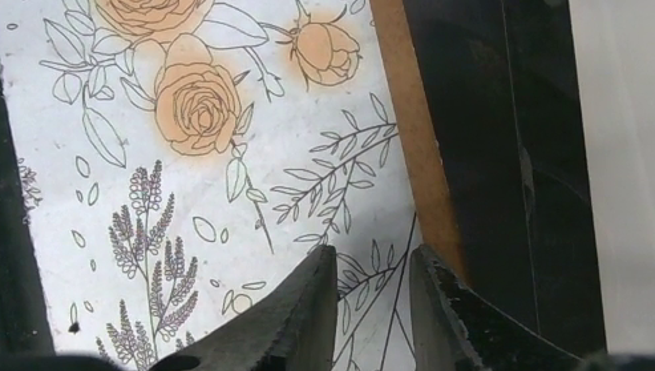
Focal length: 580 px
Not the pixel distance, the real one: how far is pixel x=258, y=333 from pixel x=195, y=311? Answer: Approx. 8.5 cm.
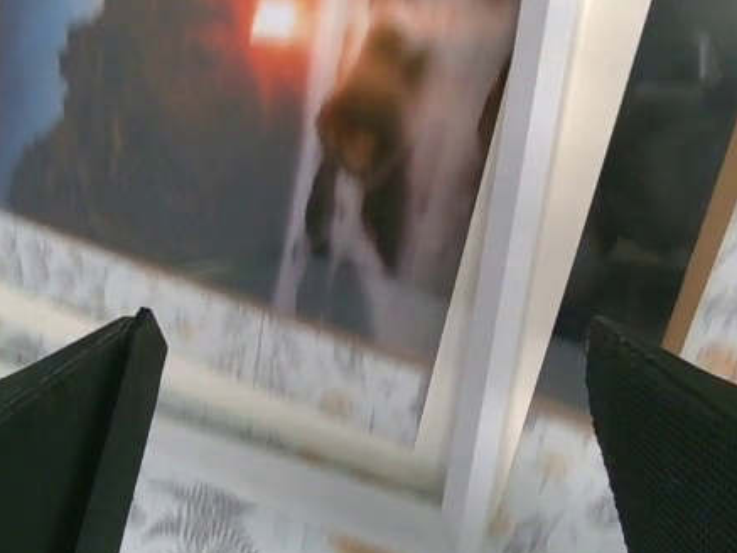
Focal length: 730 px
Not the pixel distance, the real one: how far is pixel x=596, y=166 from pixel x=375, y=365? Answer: Approx. 15.2 cm.
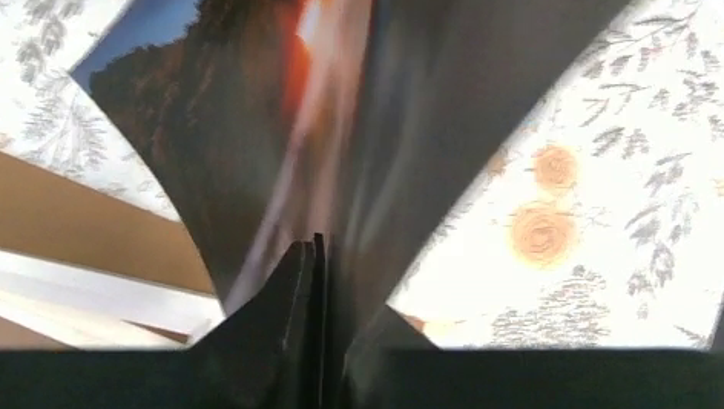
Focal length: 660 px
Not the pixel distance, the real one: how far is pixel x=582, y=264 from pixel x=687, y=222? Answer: Approx. 6.7 cm.
